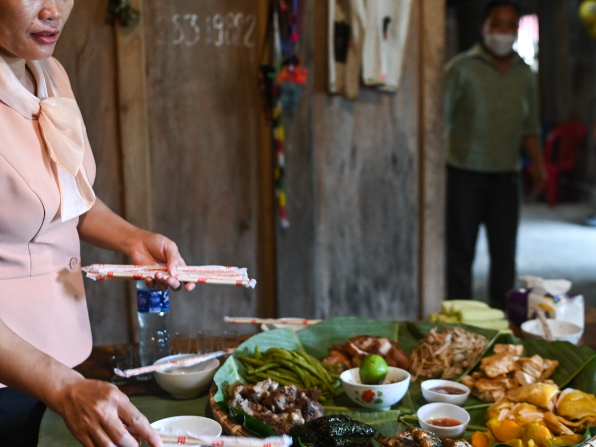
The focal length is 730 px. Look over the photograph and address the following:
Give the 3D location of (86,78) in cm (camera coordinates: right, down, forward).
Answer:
(-99, -68, 337)

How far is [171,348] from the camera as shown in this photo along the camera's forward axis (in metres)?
2.15

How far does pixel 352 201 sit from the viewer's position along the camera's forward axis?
12.5ft

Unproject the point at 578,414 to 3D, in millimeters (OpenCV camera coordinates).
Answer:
(623, 423, 1656)

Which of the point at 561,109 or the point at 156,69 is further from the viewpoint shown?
the point at 561,109

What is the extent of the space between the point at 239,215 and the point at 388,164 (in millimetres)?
827

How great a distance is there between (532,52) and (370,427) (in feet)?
35.7

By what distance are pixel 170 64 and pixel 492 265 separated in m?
2.36

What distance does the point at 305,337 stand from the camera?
2.16 meters

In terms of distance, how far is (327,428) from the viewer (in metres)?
1.51

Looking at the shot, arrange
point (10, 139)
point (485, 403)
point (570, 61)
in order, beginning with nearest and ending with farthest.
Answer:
point (10, 139), point (485, 403), point (570, 61)

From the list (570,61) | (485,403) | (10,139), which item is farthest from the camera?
(570,61)

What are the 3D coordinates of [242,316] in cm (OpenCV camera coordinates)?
(-29, 48, 382)

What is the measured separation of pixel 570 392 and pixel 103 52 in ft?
8.31

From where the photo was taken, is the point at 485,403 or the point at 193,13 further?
the point at 193,13

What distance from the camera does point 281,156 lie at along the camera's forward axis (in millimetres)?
3556

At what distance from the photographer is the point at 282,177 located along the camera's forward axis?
3586 millimetres

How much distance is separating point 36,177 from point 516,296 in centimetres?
161

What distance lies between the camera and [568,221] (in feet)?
28.7

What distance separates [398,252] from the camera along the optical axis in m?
3.92

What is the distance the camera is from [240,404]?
167 cm

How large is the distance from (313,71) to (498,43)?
1.43m

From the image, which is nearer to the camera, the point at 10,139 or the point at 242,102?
the point at 10,139
